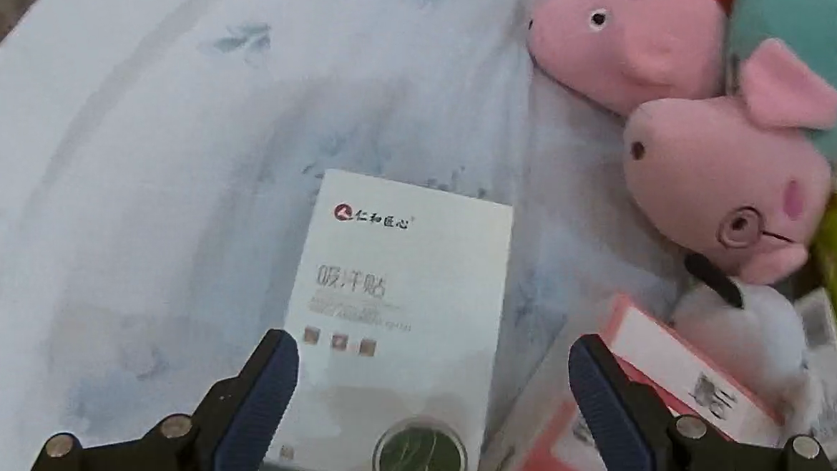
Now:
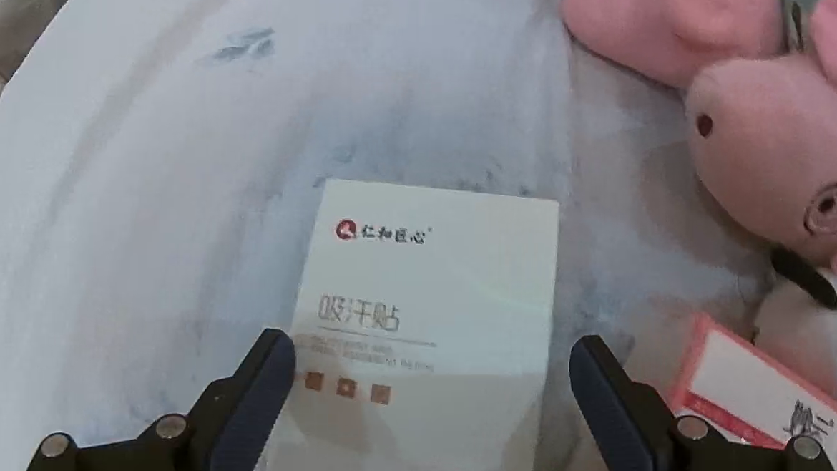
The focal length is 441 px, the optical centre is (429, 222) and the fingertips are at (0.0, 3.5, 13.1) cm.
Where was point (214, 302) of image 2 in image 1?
[209, 268]
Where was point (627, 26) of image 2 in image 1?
[582, 59]
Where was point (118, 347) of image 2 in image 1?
[113, 303]
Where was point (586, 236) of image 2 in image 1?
[531, 232]
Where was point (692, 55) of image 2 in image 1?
[636, 89]
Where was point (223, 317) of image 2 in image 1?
[218, 282]
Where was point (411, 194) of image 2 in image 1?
[397, 188]
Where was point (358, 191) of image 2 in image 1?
[353, 181]
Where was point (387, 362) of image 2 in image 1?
[374, 322]
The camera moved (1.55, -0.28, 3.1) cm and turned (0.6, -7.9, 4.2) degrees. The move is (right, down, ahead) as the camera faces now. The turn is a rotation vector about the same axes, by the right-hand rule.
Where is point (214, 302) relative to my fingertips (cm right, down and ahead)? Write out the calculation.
Match in image 1: (209, 268)
Lens distortion: large, but it mostly cancels out here
Corrected for the turn = (209, 268) rotated by (-0.6, 7.9, -4.2) degrees = (284, 283)
Disparity in x = 284 - 214 = 70 px
Pixels from centre = 284 - 429 = -145 px
Depth = (focal length * move right - pixels from centre * move ahead) / disparity = (441 * 1.55 - (-145) * 3.1) / 70 = (683.55 - (-449.5)) / 70 = 1133.05 / 70 = 16.2 cm
Right of the camera ~ -8.8 cm
Down from the camera ~ 3.2 cm
Offset = (right, down, depth) - fingertips = (-8.8, 3.2, 16.2) - (0.0, 3.5, 13.1) = (-8.8, -0.3, 3.1) cm
Between the fingers? no
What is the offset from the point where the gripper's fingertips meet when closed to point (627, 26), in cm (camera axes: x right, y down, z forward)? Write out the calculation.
Match in image 1: (582, 59)
Lens distortion: too large to triangulate
Depth by eye ~ 16.2 cm
Right of the camera ~ 8.5 cm
Down from the camera ~ -8.4 cm
Offset = (right, down, depth) - fingertips = (8.5, -8.4, 16.2) - (0.0, 3.5, 13.1) = (8.5, -11.9, 3.1) cm
Between the fingers? no
